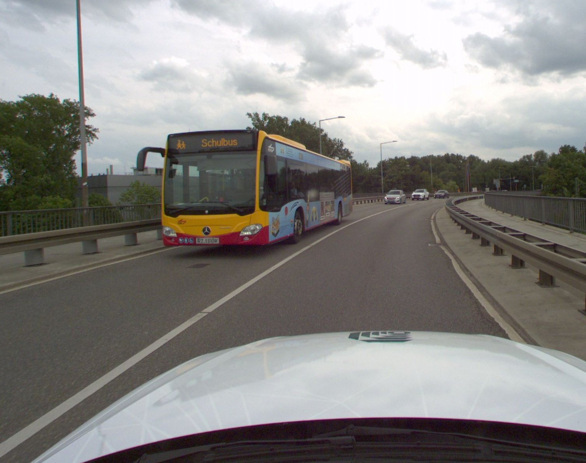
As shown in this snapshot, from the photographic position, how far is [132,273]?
792cm

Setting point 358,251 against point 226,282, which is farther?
point 358,251

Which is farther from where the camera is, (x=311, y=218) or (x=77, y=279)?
(x=311, y=218)

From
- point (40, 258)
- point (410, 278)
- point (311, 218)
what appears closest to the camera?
point (410, 278)

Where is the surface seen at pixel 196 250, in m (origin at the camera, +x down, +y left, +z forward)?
(0.43, 2.32, 10.54)

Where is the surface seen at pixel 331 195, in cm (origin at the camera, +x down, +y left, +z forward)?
(-144, -164, 1528)

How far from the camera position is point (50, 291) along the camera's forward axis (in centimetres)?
681

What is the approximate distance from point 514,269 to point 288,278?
3.89m

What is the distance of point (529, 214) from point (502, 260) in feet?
27.0

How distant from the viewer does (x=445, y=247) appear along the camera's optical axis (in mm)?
9480

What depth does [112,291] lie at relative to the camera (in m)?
6.51

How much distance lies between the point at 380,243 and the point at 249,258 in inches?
149

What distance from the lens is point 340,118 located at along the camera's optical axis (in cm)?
3616

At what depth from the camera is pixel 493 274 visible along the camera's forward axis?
5901 mm

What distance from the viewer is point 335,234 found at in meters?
13.1

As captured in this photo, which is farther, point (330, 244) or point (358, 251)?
point (330, 244)

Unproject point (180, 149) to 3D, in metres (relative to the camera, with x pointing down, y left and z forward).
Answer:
(-2.08, 2.74, 10.25)

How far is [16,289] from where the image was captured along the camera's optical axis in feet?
23.0

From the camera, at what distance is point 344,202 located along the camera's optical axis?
58.1ft

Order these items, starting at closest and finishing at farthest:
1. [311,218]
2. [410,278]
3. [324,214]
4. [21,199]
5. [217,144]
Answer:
[410,278], [217,144], [311,218], [324,214], [21,199]

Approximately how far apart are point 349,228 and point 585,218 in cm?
874

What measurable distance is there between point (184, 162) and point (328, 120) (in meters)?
28.6

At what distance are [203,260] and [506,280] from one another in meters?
6.23
